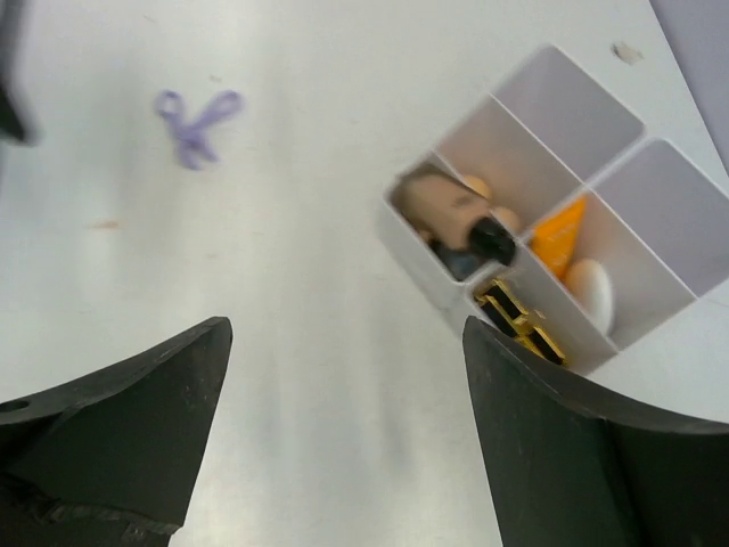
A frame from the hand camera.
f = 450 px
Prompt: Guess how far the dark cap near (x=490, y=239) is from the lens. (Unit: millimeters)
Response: 289 millimeters

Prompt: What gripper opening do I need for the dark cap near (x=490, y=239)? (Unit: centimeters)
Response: 3.2 centimeters

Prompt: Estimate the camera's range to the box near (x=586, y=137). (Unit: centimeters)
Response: 31.6 centimeters

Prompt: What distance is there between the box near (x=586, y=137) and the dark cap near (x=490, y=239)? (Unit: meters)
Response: 0.111 meters

